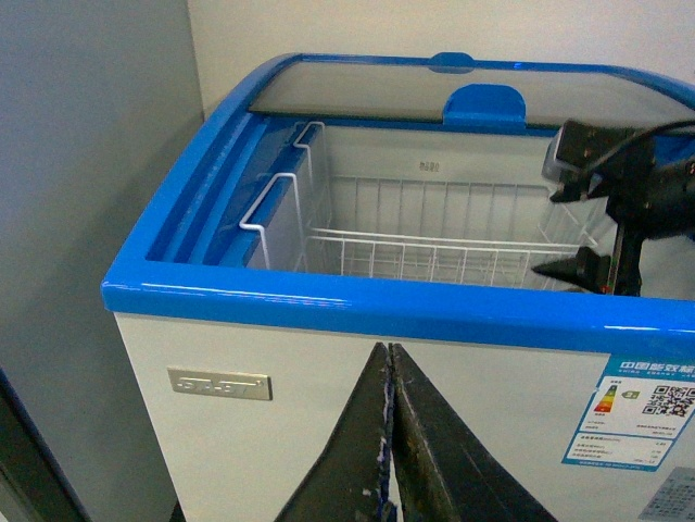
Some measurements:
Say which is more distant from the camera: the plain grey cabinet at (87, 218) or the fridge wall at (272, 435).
the plain grey cabinet

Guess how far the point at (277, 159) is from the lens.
510 millimeters

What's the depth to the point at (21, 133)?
394 millimeters

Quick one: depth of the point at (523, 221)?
774 millimeters

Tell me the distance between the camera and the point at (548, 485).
326 millimeters

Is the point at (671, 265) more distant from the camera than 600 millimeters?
no

